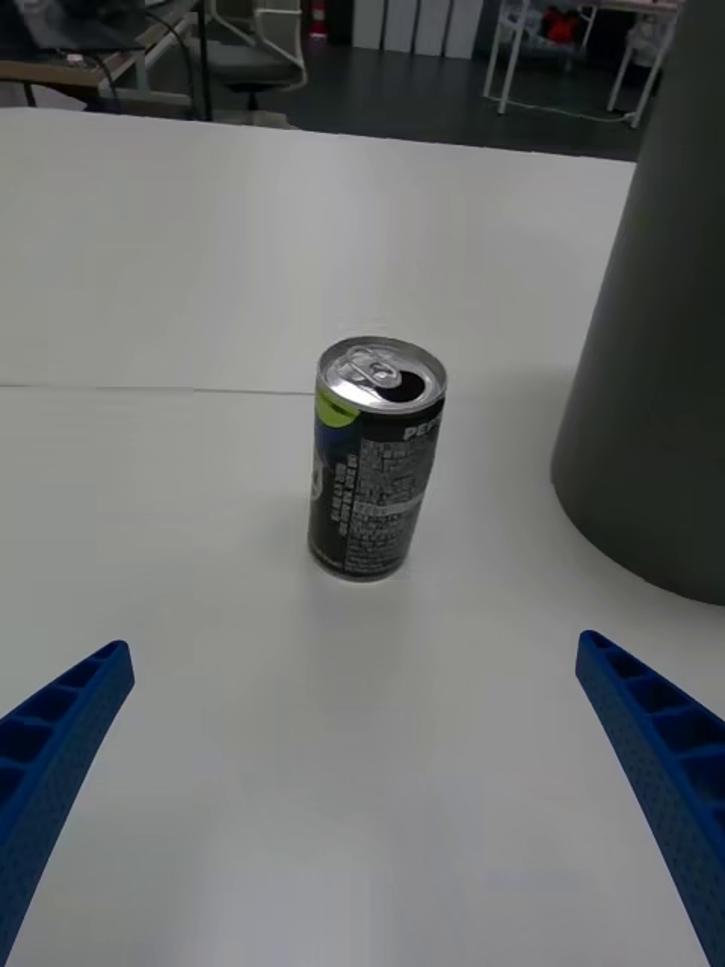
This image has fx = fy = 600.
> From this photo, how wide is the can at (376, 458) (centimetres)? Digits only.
5
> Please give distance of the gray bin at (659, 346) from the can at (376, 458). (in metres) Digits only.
0.13
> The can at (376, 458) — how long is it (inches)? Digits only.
4
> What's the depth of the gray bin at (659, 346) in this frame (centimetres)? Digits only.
25
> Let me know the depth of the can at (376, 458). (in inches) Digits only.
9
